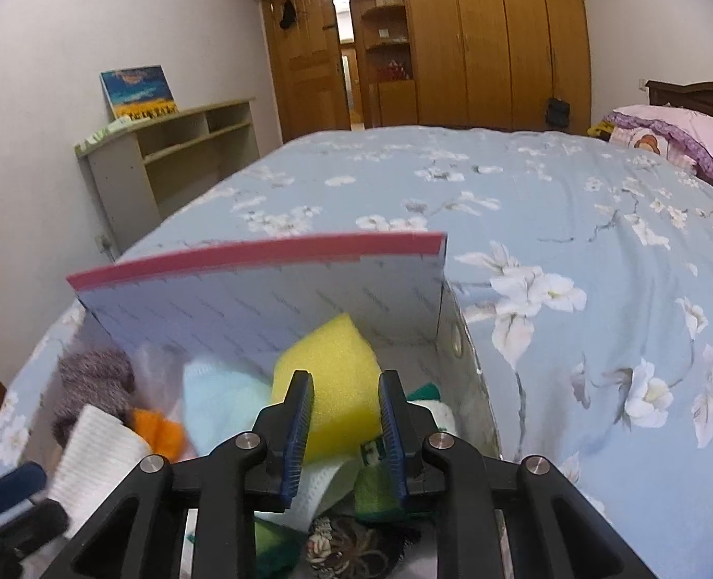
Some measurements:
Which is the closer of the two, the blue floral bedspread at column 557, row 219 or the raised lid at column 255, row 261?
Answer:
The raised lid
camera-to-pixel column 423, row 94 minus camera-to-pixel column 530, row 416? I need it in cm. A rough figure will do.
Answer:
About 214 cm
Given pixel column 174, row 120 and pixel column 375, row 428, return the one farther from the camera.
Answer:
Pixel column 174, row 120
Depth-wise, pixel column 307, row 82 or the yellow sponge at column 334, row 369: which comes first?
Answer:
The yellow sponge at column 334, row 369
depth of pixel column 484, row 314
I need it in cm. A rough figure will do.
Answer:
About 22 cm
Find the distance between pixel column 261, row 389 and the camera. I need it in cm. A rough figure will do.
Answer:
About 17 cm
